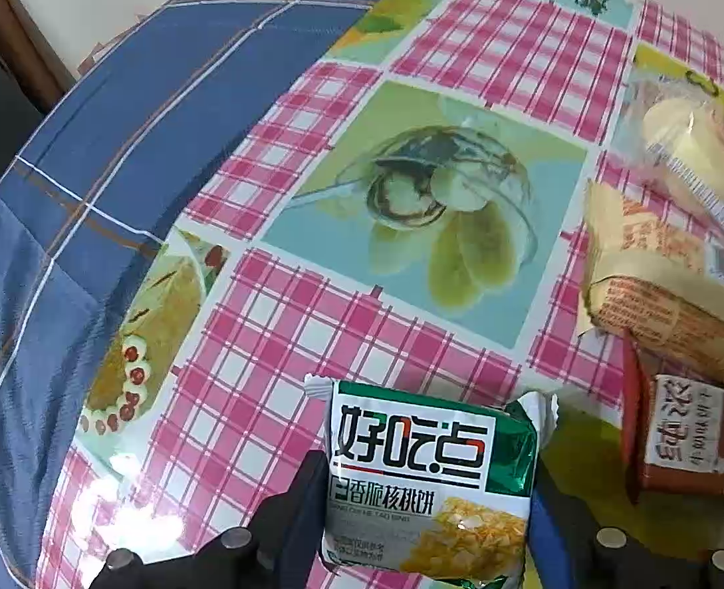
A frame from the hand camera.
[request] Need depth of the blue cloth seen at column 88, row 178 from the camera. Give it in cm.
[reply] ~22.5 centimeters.
[request] What is the distance between the blue cloth seen at column 88, row 178 and the tablecloth seen at column 314, row 351, measured point to point? Give it in cm.
[reply] ~21.2 centimeters.
[request] Measure how far the green pack seen at column 429, row 484 and pixel column 430, row 239 are from each other. Give it in cm.
[reply] ~10.0 centimeters.
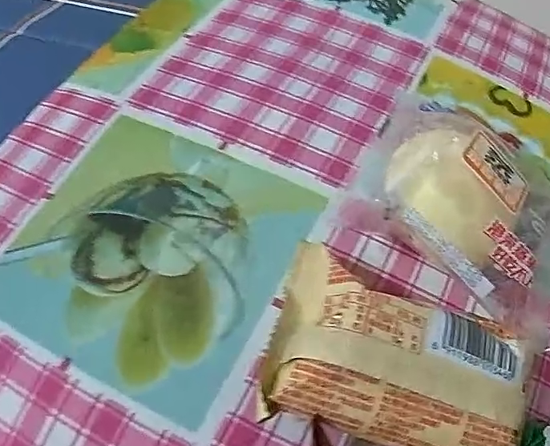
[request] Need depth of pixel column 296, row 227 from the camera. Give it in cm.
[reply] ~20.6 centimeters.
[request] What is the distance between pixel column 345, row 396 and the counter seen at column 1, row 401, measured point to point? Give it in cm.
[reply] ~12.6 centimeters.
[request] Measure how far pixel column 103, row 66 and the tan wafer packet seen at column 402, row 369 are from each other. Give it in cm.
[reply] ~22.6 centimeters.
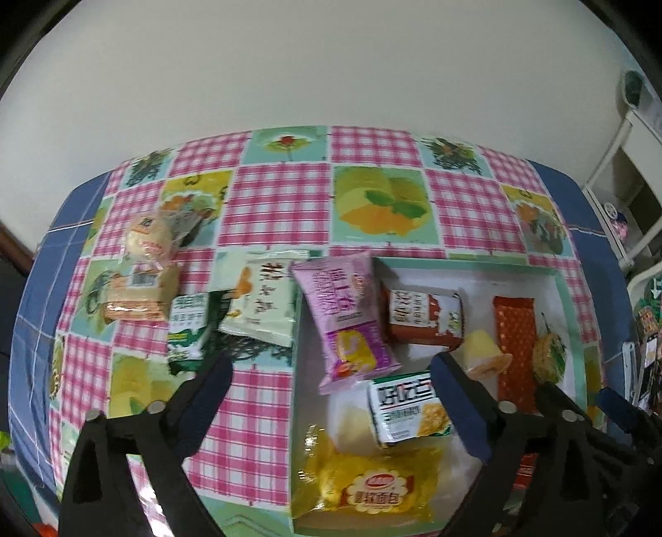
[request] Need depth of the yellow bread packet seen at column 364, row 487 from the camera. Give it in cm.
[reply] ~12.3 centimeters.
[request] What is the distance between the yellow bread packet seen at column 364, row 487 and the purple packet seen at column 347, row 322, measured point to point? Give it in cm.
[reply] ~11.6 centimeters.
[request] Measure how far the small green pack seen at column 186, row 330 and the pale pack seen at column 260, row 305 are from each other. Give it in cm.
[reply] ~7.1 centimeters.
